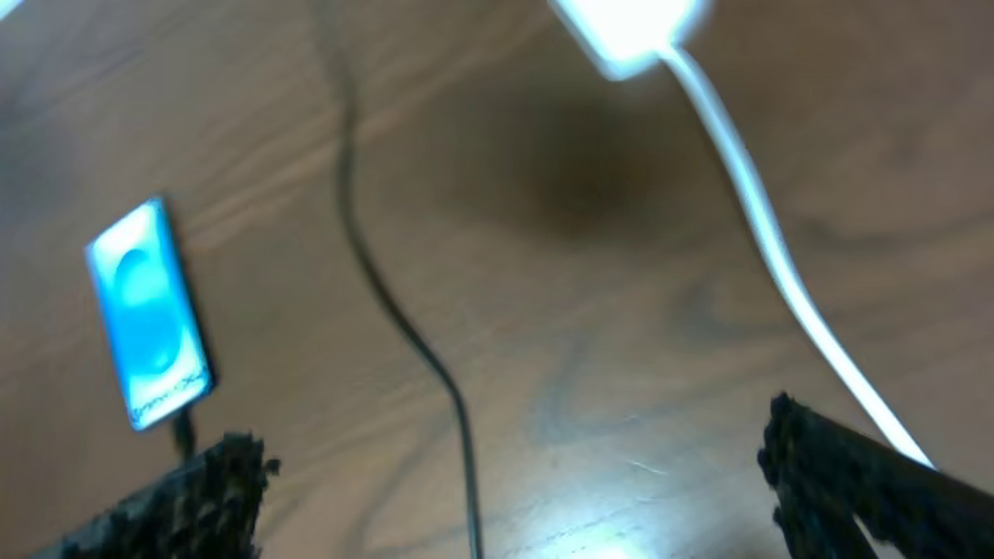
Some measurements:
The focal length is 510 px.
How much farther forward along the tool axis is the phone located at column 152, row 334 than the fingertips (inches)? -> 9.1 inches.
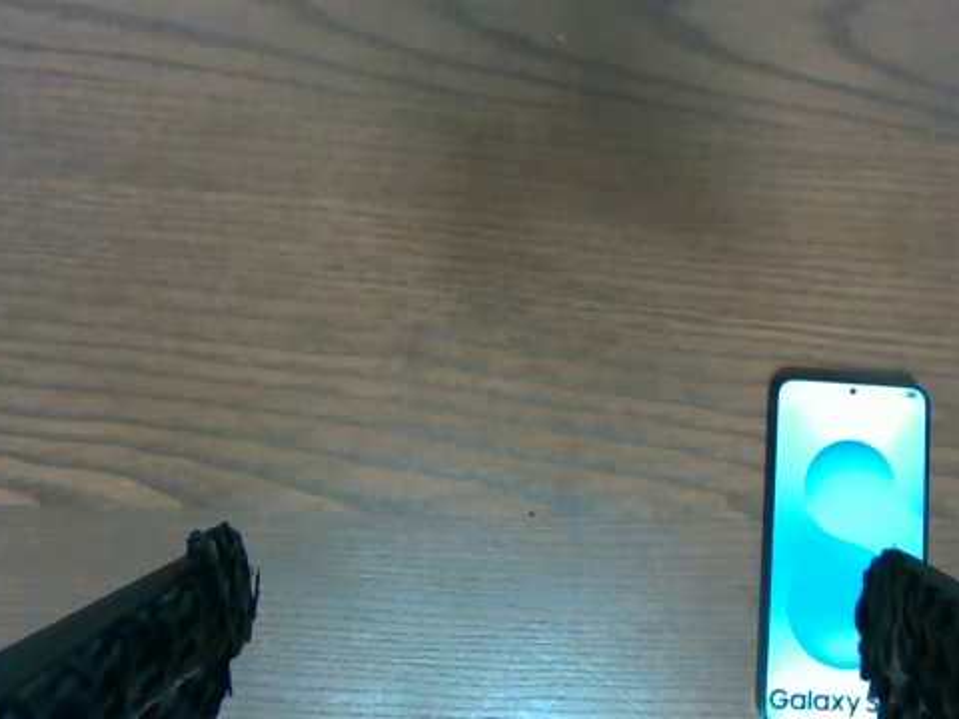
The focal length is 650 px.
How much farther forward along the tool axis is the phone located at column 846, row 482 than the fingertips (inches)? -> 6.7 inches.
